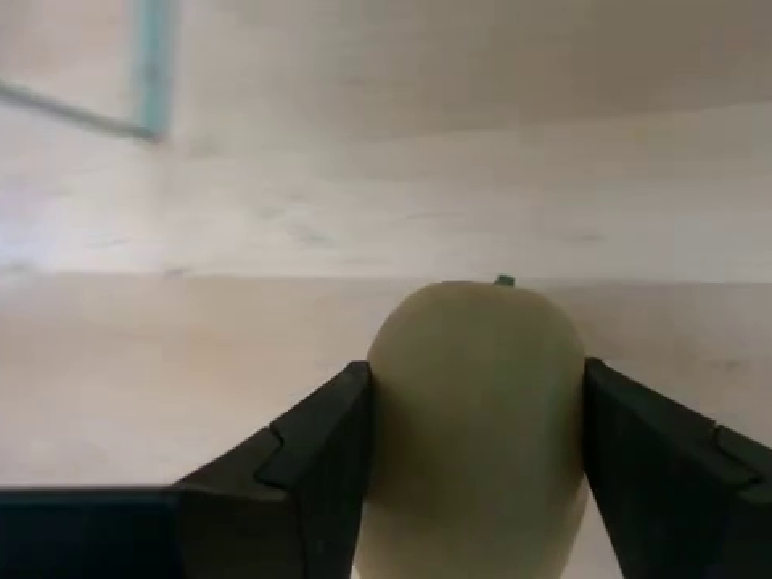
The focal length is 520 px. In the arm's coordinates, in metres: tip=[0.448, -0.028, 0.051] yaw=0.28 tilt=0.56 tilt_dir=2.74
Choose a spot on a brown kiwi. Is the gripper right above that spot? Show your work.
Brown kiwi: at (473, 409)
Where the gripper would land: (469, 382)
Error right in the picture ≈ 0.007 m
Error up in the picture ≈ -0.001 m
Picture right, in the arm's axes = (cos(yaw), sin(yaw)) = (cos(0.28), sin(0.28)) = (0.961, 0.276)
Picture up, in the arm's axes = (-sin(yaw), cos(yaw)) = (-0.276, 0.961)
Move = error right * picture right + error up * picture up = 0.007 * (0.961, 0.276) + (-0.001) * (-0.276, 0.961) = (0.007, 0.001) m
Goal = tip + move = (0.448, -0.028) + (0.007, 0.001) = (0.455, -0.027) m
Distance to move = sqrt(0.007^2 + 0.001^2) = 0.007 m
Lined up (within 0.02 m)? 0.007 < 0.02, so yes
